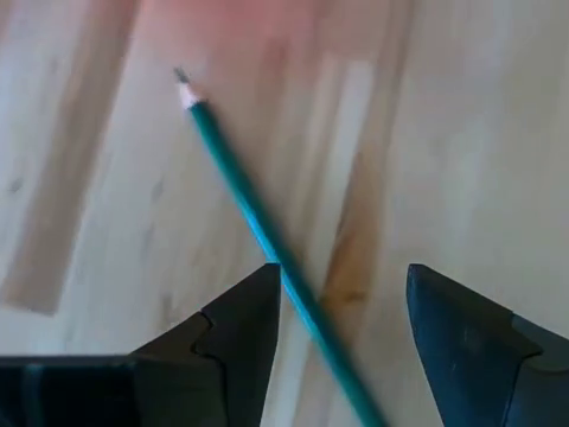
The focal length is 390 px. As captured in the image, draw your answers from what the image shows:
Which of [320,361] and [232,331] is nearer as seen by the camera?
[232,331]

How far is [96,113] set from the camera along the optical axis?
0.139 meters

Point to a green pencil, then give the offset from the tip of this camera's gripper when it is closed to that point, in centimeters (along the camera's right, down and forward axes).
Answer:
[267,239], offset (-2.5, -1.1, 2.5)

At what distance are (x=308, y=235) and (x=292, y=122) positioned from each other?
0.040m

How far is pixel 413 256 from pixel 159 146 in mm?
96

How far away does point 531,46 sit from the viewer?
0.430 feet

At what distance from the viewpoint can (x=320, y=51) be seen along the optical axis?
136mm

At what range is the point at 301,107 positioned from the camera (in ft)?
0.443

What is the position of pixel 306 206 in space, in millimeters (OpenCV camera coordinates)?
(8, -2, 133)

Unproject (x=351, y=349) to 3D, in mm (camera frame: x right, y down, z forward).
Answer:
(23, 46, 129)

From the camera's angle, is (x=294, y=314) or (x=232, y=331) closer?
(x=232, y=331)

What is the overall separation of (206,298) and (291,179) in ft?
0.163

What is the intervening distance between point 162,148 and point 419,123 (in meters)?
0.090

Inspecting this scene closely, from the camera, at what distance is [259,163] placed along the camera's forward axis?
0.135 meters

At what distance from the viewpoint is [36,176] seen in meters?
0.139

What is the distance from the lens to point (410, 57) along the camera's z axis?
0.438 feet

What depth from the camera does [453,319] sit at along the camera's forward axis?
0.074 metres
